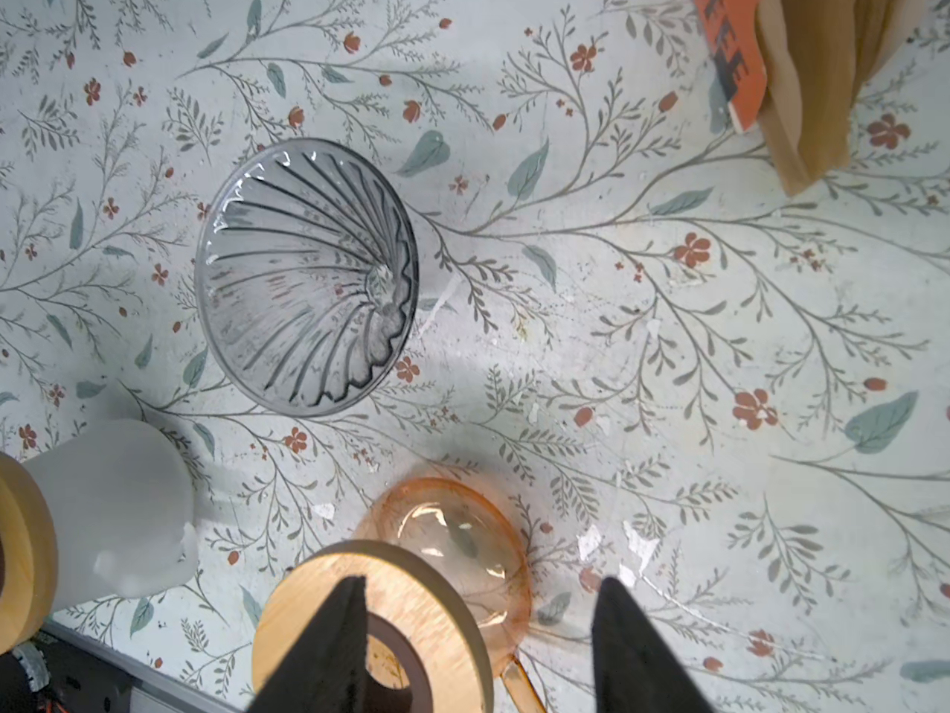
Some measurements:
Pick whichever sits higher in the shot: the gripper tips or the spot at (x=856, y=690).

The gripper tips.

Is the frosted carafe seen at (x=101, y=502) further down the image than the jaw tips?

No.

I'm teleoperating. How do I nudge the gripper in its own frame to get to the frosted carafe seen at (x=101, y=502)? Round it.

Left 21 cm; down 13 cm; forward 15 cm.

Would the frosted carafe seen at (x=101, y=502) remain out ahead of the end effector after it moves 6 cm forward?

Yes.

